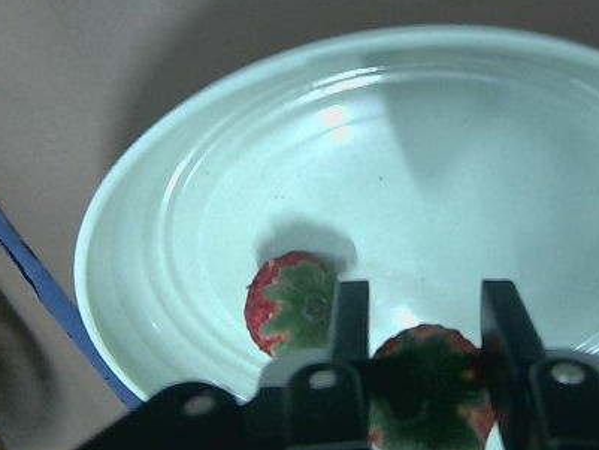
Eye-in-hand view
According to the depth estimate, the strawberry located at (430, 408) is 14.4cm from the camera.
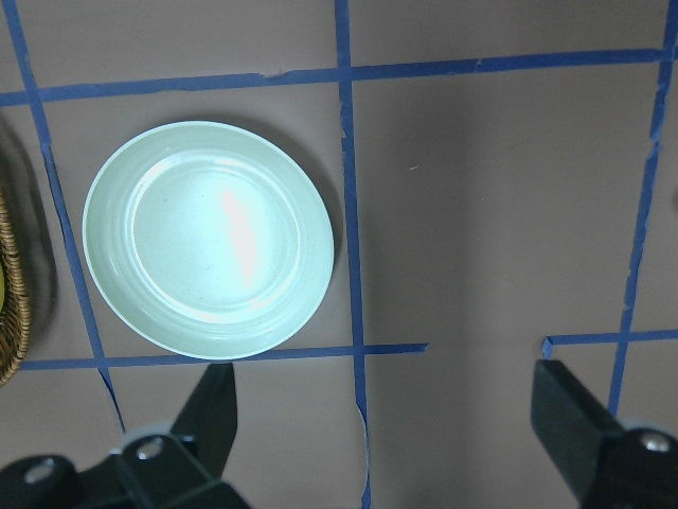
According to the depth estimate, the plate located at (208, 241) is 40.8cm from the camera.
